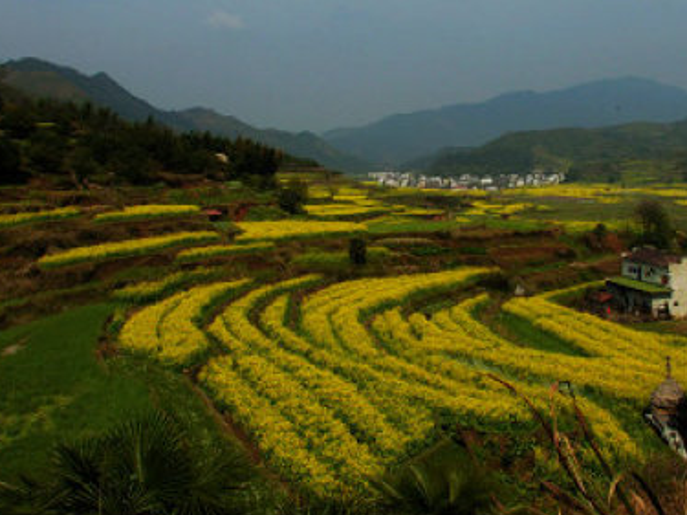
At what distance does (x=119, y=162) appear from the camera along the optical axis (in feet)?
184

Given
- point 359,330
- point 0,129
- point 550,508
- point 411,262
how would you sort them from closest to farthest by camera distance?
1. point 550,508
2. point 359,330
3. point 411,262
4. point 0,129

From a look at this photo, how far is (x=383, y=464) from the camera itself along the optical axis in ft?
54.1

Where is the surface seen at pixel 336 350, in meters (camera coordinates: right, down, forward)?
(0.00, 3.11, 25.21)

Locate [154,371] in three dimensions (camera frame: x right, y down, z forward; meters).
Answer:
(-5.65, 3.30, 23.06)

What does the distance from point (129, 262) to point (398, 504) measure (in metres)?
29.0

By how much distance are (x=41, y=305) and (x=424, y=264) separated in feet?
71.6

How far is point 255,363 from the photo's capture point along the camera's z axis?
23.2 metres

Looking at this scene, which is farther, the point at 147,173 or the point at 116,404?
the point at 147,173

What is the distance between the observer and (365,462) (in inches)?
657

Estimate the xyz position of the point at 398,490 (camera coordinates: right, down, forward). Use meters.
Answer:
(0.86, 3.08, 9.85)

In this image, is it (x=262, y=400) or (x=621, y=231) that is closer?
(x=262, y=400)

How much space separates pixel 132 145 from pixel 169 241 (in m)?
23.5

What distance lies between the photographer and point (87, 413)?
771 inches

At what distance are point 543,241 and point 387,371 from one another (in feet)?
106

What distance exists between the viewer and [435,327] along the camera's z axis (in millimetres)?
29617

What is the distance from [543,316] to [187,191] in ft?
118

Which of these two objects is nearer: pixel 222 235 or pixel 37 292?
pixel 37 292

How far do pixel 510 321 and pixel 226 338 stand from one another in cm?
1352

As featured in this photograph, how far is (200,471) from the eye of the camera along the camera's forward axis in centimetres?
819

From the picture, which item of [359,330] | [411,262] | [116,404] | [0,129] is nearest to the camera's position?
[116,404]

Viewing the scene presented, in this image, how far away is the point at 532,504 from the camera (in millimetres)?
2232

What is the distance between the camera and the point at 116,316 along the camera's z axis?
2960 centimetres
